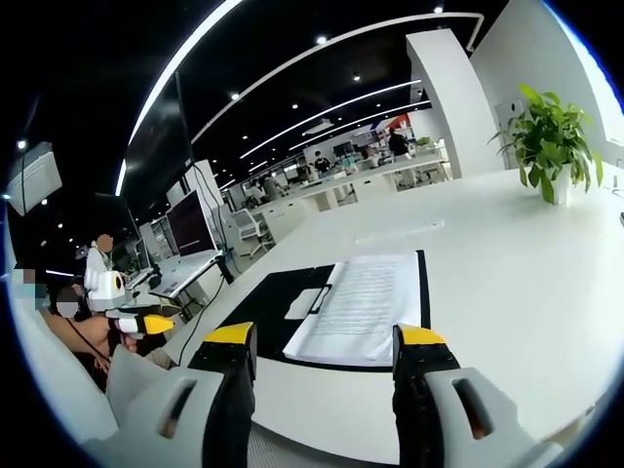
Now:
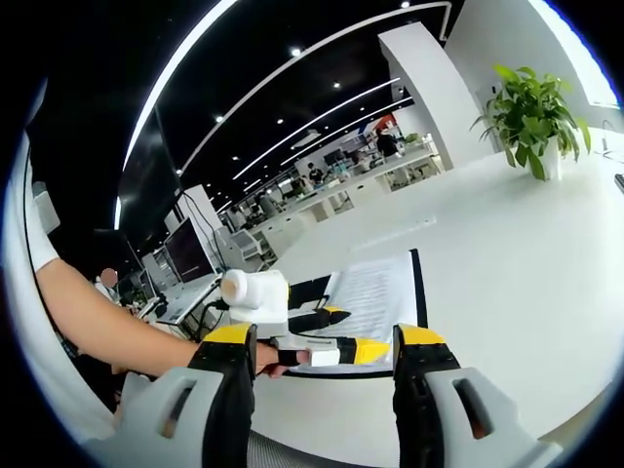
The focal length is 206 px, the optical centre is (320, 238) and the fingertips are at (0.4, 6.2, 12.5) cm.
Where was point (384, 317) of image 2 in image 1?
[389, 312]
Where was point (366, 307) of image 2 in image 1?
[370, 301]
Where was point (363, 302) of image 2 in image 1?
[367, 296]
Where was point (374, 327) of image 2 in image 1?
[378, 321]
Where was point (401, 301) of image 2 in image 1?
[406, 299]
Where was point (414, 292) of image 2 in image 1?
[419, 292]
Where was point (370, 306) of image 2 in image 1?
[374, 300]
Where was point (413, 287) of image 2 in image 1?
[418, 286]
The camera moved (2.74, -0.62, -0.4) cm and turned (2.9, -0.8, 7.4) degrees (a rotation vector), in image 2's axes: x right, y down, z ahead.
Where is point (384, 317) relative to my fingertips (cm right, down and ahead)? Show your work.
Same point in image 1: (389, 312)
Lens distortion: too large to triangulate
Estimated depth ≈ 30.2 cm
Right of the camera ≈ 10.2 cm
Down from the camera ≈ 12.6 cm
From the fingertips = (right, down, depth) - fingertips = (10.2, 12.6, 30.2) - (0.4, 6.2, 12.5) = (9.8, 6.4, 17.7) cm
Between the fingers? no
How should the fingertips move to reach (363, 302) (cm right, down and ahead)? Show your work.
Same point in image 1: (367, 296)
Lens distortion: small
Without the rotation = (367, 296) rotated by (-2.9, 0.8, -7.4) degrees = (379, 301)
Shift in x = 379 - 363 = 16 px
Pixels from centre = 379 - 320 = 59 px
Depth = (focal length × move right - pixels from centre × move ahead) / shift = (206 × 2.74 - 59 × (-0.4)) / 16 = (564.44 - (-23.6)) / 16 = 588.04 / 16 = 36.8 cm
Right of the camera ≈ 7.9 cm
Down from the camera ≈ 12.0 cm
From the fingertips = (right, down, depth) - fingertips = (7.9, 12.0, 36.8) - (0.4, 6.2, 12.5) = (7.5, 5.8, 24.3) cm
Between the fingers? no
